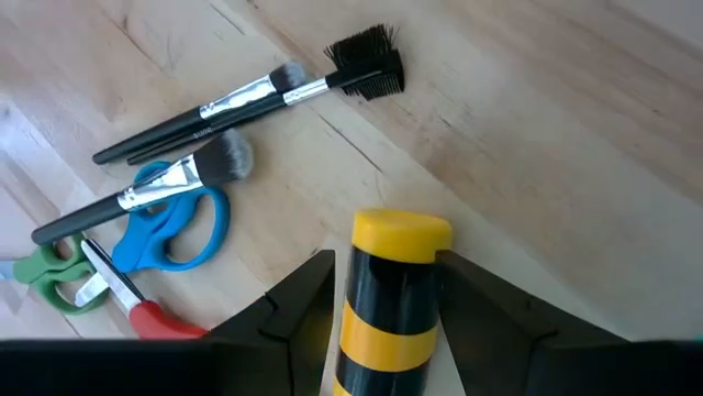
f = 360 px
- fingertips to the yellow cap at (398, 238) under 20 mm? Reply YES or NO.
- YES
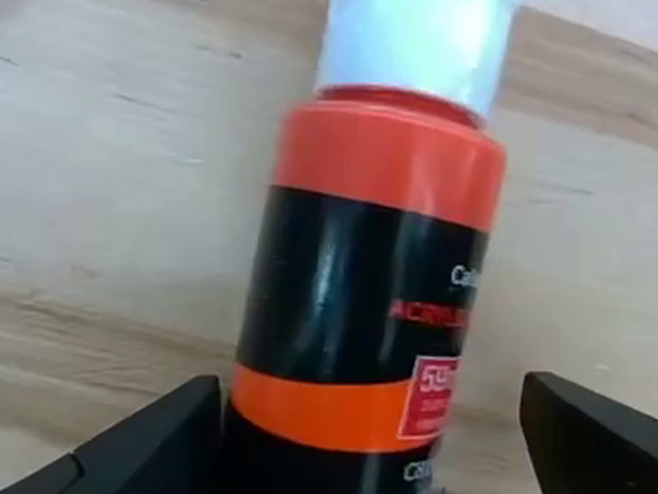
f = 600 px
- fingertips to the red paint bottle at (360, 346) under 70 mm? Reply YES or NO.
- YES
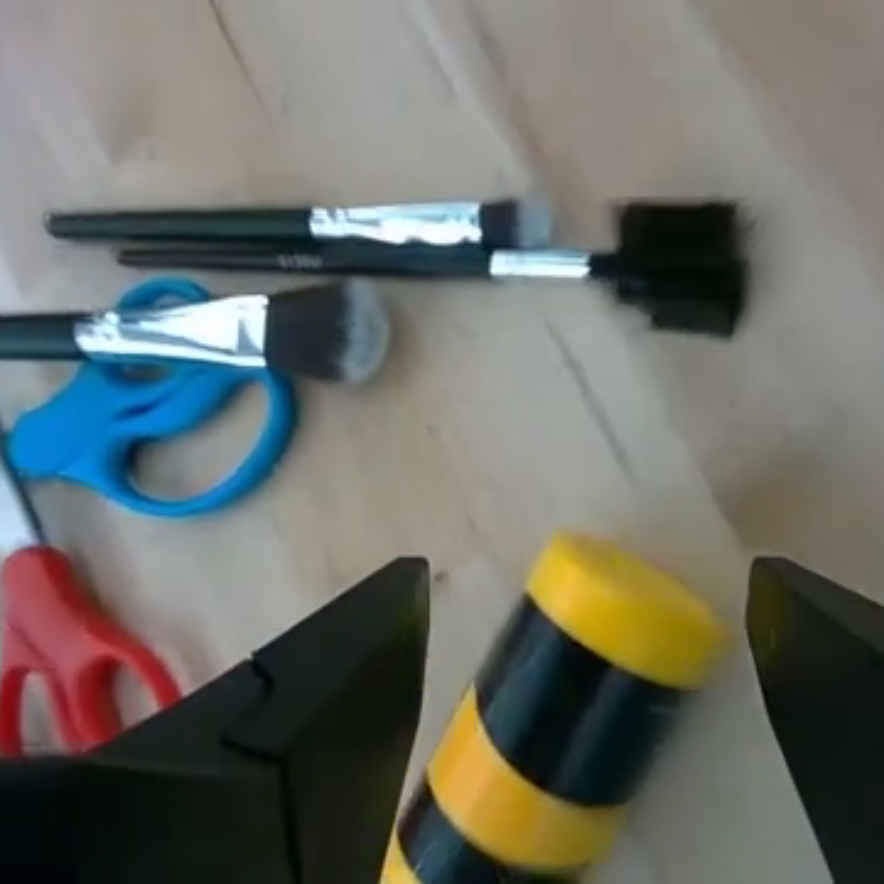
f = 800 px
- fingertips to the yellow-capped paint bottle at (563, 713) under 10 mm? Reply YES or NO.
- NO
